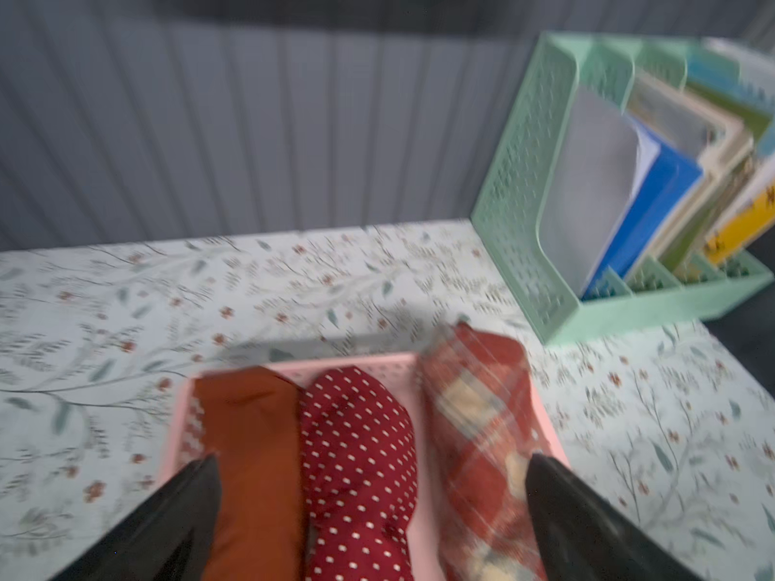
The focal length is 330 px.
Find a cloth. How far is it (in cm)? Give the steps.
Pixel: (357, 430)
Edges: (302, 476), (417, 472)
Apparent size = √((417 - 302)² + (476 - 472)²) = 115 px
Actual size ≈ 10.5 cm
Distance = focal length · actual size / apparent size = 330 · 10.5 / 115 = 30.1 cm
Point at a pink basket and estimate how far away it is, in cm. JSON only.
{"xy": [393, 368], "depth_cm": 34.7}
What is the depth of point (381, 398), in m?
0.319
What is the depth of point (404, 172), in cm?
52.5
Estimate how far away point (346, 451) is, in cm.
29.2
